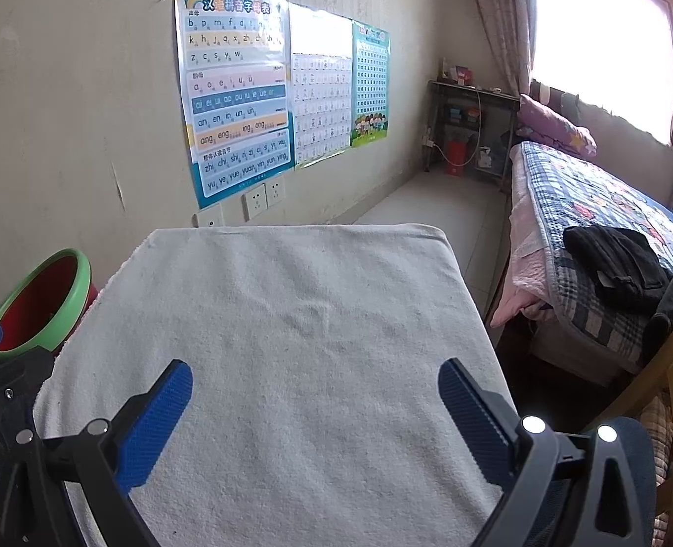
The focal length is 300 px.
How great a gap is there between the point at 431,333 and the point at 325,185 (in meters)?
0.957

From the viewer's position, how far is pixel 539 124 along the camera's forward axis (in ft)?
4.916

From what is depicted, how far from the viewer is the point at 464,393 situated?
8.8cm

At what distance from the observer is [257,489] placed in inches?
7.52

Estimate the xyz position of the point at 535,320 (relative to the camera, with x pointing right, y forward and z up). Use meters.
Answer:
(0.330, 0.420, -0.076)

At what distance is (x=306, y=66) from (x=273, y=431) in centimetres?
101.3

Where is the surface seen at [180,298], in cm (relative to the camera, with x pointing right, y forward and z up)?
(-20.8, 36.8, -3.3)

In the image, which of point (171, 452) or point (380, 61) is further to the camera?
point (380, 61)

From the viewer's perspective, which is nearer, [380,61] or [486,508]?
[486,508]

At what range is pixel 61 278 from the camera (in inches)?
15.45

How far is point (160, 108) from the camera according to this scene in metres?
0.507

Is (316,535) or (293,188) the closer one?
(316,535)

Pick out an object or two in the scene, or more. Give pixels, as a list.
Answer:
- bed (614, 223)

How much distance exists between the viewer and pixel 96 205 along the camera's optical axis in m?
0.465

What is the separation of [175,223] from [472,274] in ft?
3.595

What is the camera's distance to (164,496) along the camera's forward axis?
0.558 ft

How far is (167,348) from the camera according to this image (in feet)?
0.983

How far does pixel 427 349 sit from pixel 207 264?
0.330m
